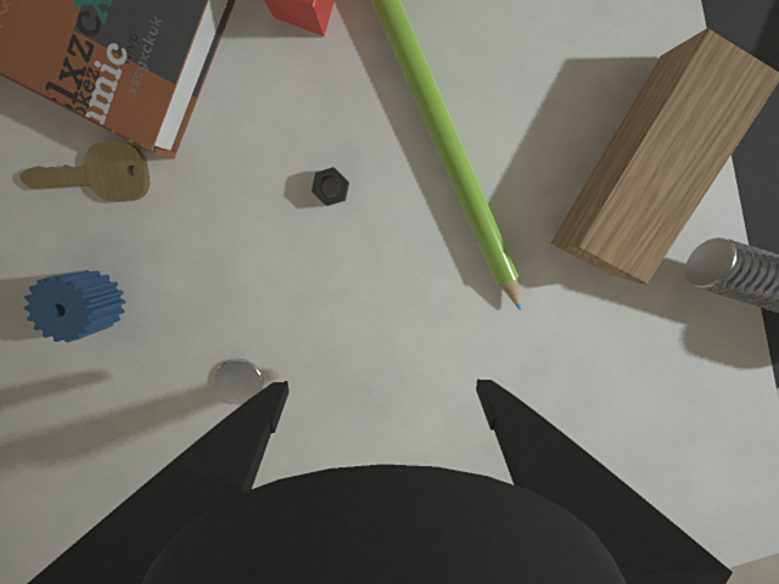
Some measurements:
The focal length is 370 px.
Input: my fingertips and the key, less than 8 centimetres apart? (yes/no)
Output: No.
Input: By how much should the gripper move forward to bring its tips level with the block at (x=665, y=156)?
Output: About 3.5 centimetres.
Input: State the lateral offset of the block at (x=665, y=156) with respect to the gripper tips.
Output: 9.6 centimetres to the right.
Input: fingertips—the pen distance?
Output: About 9.0 centimetres.
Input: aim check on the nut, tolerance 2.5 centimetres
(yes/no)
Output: No.
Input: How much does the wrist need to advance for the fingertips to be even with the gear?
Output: About 3.2 centimetres.
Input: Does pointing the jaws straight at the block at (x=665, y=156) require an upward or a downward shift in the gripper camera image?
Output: Up.
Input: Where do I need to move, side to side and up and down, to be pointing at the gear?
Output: 11.6 centimetres to the left / 1.4 centimetres up.
